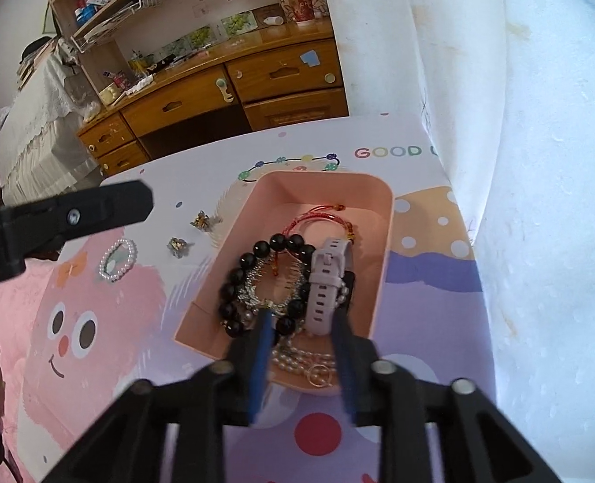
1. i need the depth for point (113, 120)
82.8 centimeters
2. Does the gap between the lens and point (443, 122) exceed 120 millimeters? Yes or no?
yes
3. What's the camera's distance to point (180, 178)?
38.8 centimeters
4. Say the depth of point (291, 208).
27.7 centimeters
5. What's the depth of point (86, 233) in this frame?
8.3 centimeters
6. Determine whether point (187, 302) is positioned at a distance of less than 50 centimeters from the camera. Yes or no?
yes
